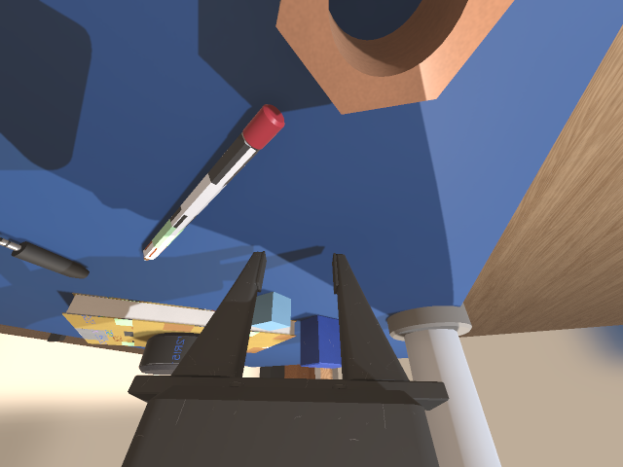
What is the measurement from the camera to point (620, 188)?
104.8cm

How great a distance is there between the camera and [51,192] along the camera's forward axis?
0.356ft

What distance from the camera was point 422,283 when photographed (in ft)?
0.680

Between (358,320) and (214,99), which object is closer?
(214,99)

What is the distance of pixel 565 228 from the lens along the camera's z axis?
129.7cm

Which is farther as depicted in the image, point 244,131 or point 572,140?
point 572,140

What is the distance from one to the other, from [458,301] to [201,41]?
28.3 centimetres

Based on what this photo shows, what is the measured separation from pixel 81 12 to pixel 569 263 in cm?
242.5

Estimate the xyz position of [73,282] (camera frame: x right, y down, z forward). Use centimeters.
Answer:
(-18.6, 3.8, 19.1)

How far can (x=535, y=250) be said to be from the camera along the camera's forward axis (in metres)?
1.497

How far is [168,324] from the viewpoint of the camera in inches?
9.19

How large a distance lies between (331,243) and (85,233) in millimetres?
139

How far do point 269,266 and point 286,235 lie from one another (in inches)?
1.65

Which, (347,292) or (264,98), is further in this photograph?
(347,292)

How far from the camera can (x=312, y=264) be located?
173mm

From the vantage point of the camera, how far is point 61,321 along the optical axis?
11.09 inches

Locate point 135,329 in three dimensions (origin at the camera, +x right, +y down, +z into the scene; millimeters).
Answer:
(-177, 97, 247)
